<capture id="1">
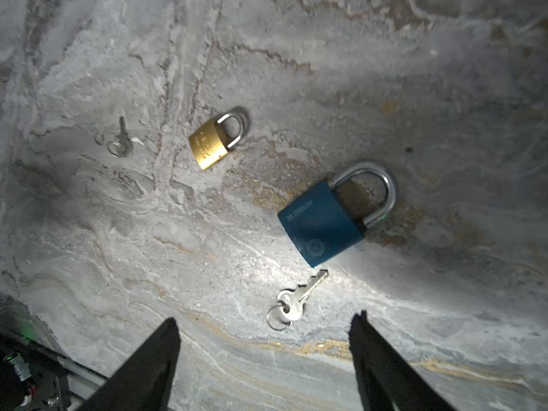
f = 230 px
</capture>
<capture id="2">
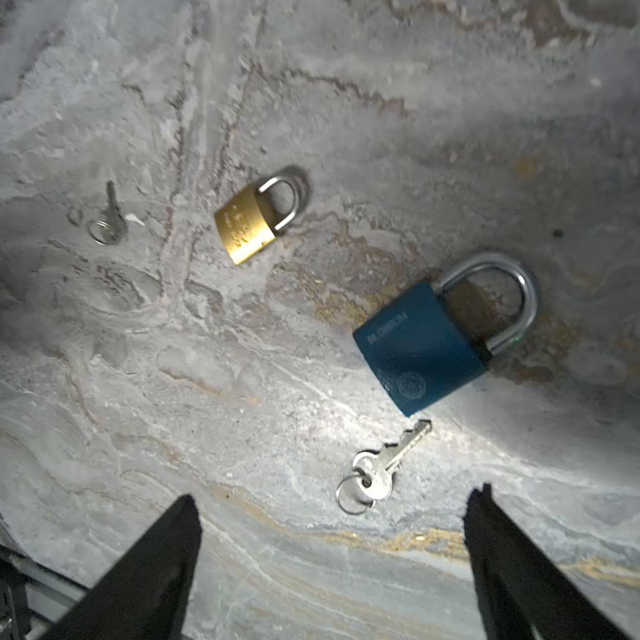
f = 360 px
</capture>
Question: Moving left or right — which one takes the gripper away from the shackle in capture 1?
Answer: left

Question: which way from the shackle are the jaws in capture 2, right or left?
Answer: left

